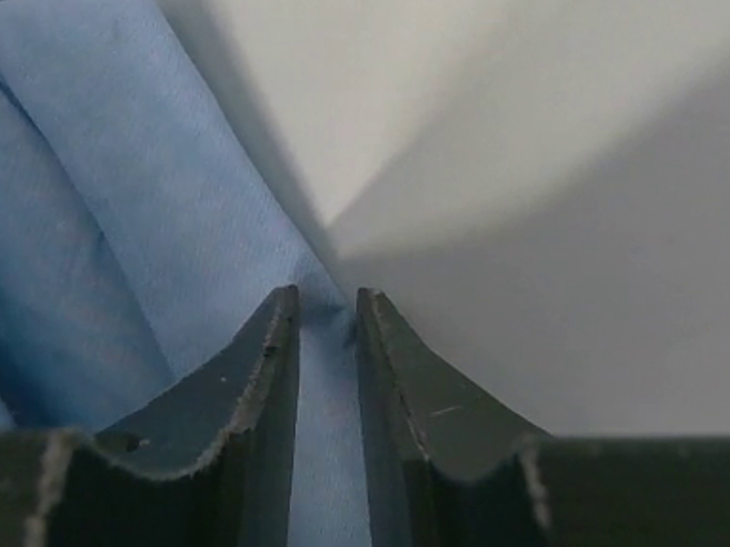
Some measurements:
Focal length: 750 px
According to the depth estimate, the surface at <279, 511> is 11 cm from the camera.
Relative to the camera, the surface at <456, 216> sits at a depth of 15 cm.
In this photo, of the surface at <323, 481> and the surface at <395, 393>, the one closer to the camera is the surface at <395, 393>.
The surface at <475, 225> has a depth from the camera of 15 cm.
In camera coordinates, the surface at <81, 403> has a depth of 18 cm.
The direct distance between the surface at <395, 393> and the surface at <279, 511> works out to 3 cm.
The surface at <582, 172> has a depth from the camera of 14 cm.
